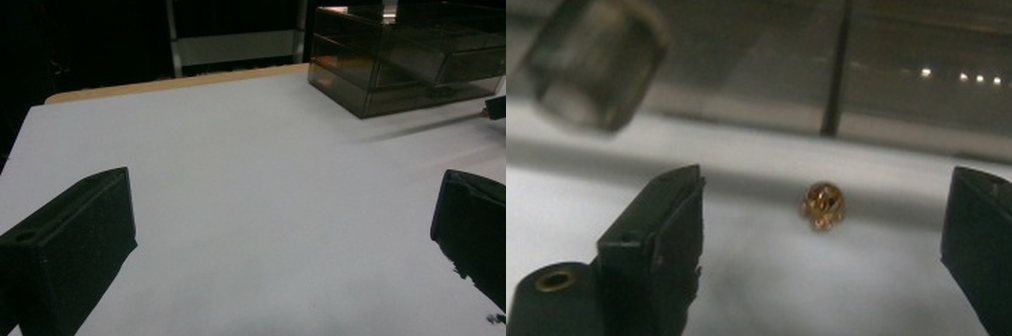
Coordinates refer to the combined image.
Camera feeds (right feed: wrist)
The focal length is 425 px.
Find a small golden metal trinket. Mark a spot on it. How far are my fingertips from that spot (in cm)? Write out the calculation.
Where the fingertips would meet: at (814, 199), depth ~ 11.2 cm
Small golden metal trinket: at (822, 206), depth ~ 12.1 cm
Forward = object depth - fingertip depth = 12.1 - 11.2 = 0.9 cm
Right of the fingertips ~ 0.3 cm
Down from the fingertips ~ 0.3 cm
Distance = sqrt(forward**2 + right**2 + down**2) = sqrt(0.9**2 + 0.3**2 + 0.3**2) = 1.0 cm
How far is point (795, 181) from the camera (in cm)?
13.3
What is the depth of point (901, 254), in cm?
12.0
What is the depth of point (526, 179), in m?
0.13
